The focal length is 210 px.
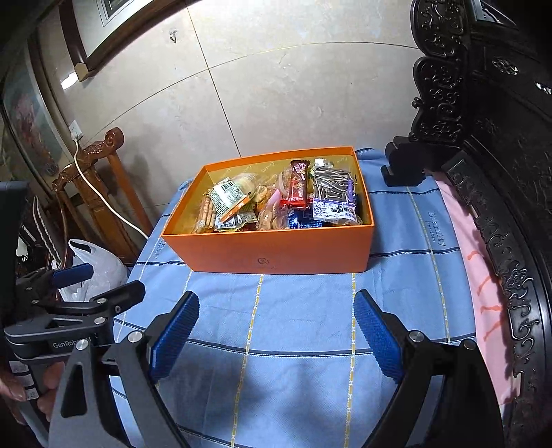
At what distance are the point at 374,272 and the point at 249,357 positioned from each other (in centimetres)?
23.7

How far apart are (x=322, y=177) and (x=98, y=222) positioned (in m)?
0.854

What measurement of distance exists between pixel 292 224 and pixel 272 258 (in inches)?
2.37

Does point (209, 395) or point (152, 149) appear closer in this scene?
point (209, 395)

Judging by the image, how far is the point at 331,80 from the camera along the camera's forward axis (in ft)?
1.197

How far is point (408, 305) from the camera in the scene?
0.877 ft

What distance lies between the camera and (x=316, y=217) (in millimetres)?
269

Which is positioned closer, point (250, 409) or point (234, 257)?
point (250, 409)

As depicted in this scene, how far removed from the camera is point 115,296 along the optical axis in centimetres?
11.3

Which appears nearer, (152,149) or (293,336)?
(293,336)

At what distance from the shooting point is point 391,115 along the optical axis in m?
0.394

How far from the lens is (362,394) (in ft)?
0.670

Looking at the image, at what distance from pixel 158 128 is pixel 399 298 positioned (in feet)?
2.360

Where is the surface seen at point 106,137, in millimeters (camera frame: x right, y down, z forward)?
(-446, -255, 380)

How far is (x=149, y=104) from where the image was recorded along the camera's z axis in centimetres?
44.3

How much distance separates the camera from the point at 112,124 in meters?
0.488

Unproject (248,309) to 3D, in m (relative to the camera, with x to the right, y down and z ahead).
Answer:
(-0.047, 0.122, 0.329)

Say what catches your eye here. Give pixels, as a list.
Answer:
- pink cloth [483, 276]
